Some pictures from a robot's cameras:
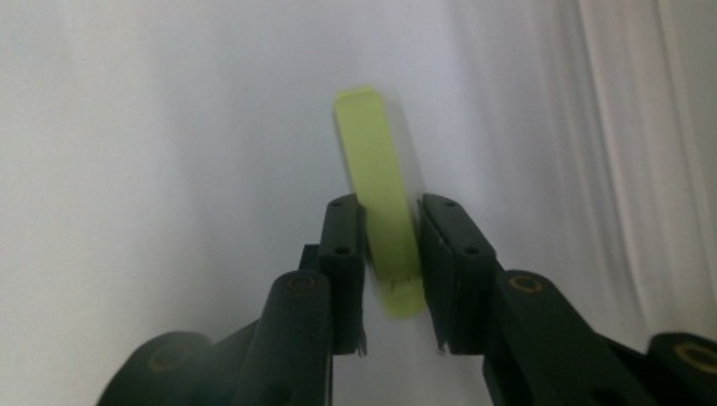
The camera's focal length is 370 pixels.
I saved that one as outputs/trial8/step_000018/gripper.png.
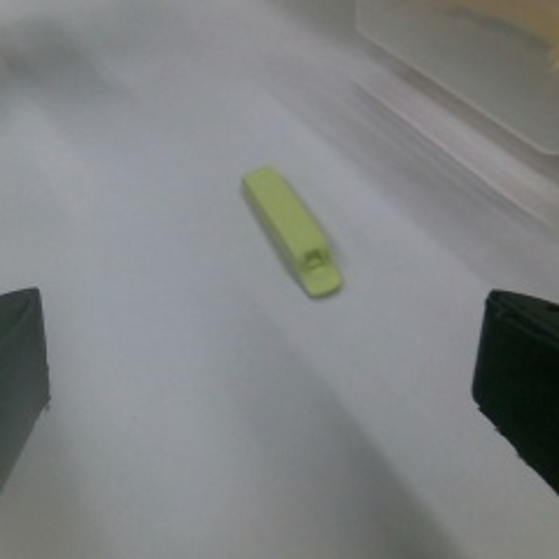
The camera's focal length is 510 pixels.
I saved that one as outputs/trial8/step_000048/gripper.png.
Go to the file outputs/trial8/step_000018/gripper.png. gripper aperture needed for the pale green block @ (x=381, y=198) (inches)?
0.4 in.

